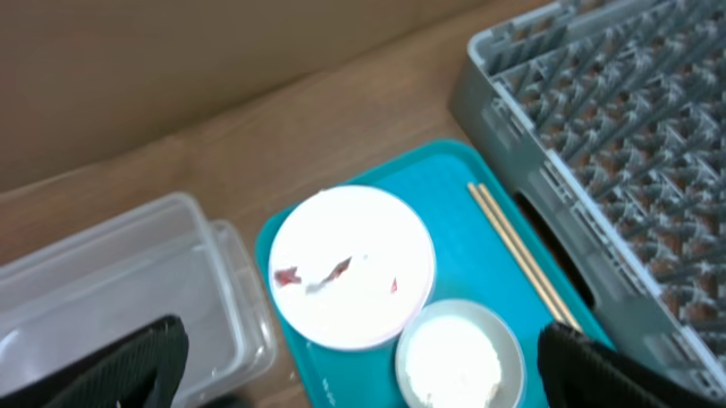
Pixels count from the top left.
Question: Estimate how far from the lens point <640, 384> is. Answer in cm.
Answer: Roughly 6.3 cm from the viewpoint.

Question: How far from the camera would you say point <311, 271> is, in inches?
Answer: Approximately 16.9 in.

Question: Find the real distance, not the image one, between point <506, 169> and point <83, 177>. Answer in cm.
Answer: About 56.2 cm, straight-line.

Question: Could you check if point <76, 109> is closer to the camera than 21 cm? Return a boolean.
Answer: False

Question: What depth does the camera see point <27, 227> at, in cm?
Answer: Point <27, 227> sits about 48.1 cm away.

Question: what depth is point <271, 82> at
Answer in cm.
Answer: Estimated at 52.7 cm.

